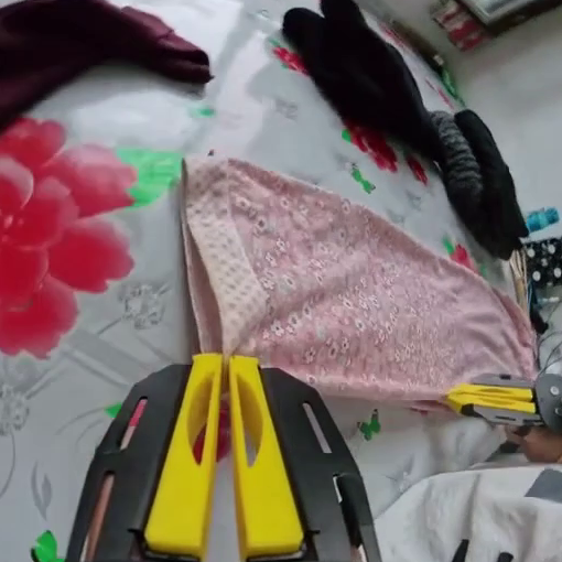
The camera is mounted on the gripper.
Which has the larger depth value, the bed at column 29, row 392 or the surface at column 146, row 251?
Out of the bed at column 29, row 392 and the surface at column 146, row 251, the one further from the camera is the surface at column 146, row 251.

What's the depth of the surface at column 32, row 185 in this frame?
The camera sees the surface at column 32, row 185 at a depth of 0.186 m.

Need depth of the surface at column 77, row 173 from the camera.
Looking through the camera, the surface at column 77, row 173 is about 0.210 m away.

What distance separates the surface at column 157, row 115 from the camera?
In camera coordinates, the surface at column 157, row 115 has a depth of 0.276 m.

Please compare the surface at column 68, row 392 and the surface at column 168, row 186 and say which is nearer to the camera.
Of the two, the surface at column 68, row 392 and the surface at column 168, row 186, the one nearest the camera is the surface at column 68, row 392.

